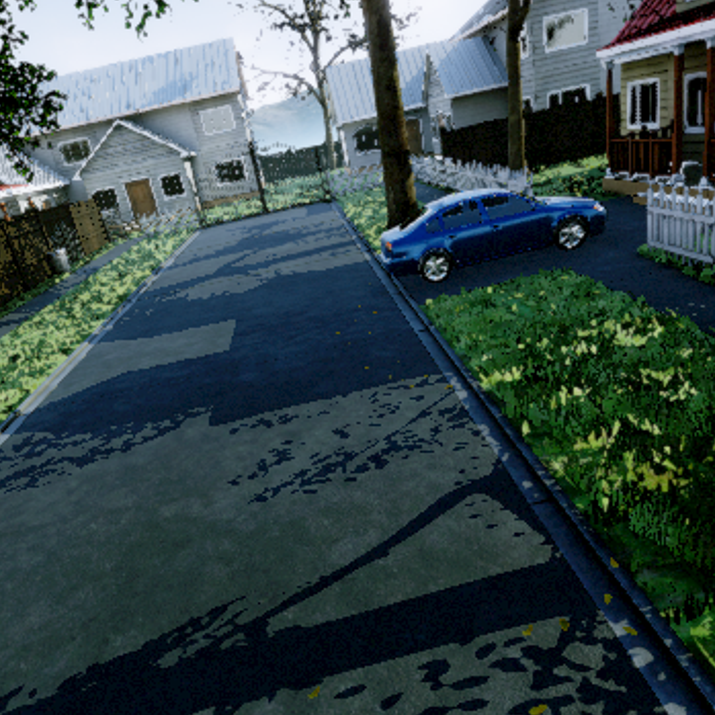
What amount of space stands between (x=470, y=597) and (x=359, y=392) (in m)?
4.46

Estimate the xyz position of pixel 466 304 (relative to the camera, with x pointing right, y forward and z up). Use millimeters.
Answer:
(1826, 11434, 847)

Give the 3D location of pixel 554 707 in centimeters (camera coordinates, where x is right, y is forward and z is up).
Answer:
(114, 365, -204)

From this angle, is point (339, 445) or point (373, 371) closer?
point (339, 445)

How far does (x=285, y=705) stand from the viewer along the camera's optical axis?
3.95 metres

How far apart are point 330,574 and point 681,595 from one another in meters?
2.53

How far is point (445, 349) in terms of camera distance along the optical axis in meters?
9.76

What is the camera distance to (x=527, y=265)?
523 inches

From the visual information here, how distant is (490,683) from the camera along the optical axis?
12.7ft

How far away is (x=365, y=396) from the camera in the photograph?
8.68 metres

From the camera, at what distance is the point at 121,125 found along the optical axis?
38.8 meters

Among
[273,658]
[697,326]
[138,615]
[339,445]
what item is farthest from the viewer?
[697,326]

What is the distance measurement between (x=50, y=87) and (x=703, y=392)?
156 ft

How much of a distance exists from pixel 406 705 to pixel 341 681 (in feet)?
1.60

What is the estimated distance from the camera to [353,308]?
43.2ft

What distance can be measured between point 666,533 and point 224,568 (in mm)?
3574

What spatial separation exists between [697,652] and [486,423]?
12.0ft

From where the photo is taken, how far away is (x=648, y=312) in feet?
30.4

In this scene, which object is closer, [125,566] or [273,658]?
[273,658]

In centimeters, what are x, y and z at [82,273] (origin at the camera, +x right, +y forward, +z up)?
(-1077, 2568, 318)

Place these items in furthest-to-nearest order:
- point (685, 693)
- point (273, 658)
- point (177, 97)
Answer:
point (177, 97)
point (273, 658)
point (685, 693)

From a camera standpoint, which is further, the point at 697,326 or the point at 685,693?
the point at 697,326

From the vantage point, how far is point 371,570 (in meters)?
5.13
